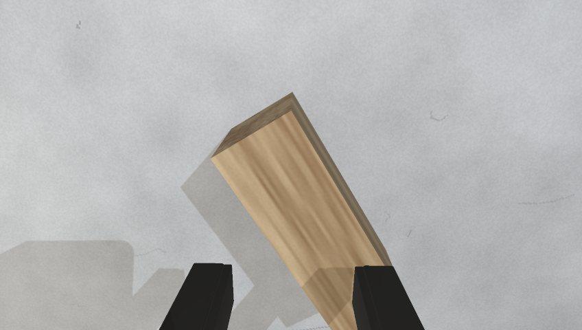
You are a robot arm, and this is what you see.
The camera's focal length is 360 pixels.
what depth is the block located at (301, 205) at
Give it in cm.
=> 10.1
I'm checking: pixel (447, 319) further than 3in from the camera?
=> Yep
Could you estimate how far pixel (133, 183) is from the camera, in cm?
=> 13.5
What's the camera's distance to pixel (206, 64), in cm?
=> 12.1
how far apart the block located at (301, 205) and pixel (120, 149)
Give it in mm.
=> 73
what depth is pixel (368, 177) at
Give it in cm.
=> 13.3
